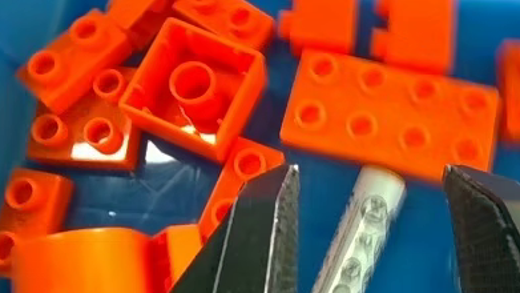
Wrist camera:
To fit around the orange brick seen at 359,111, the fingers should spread 3 centimetres.
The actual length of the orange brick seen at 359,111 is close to 6 centimetres.
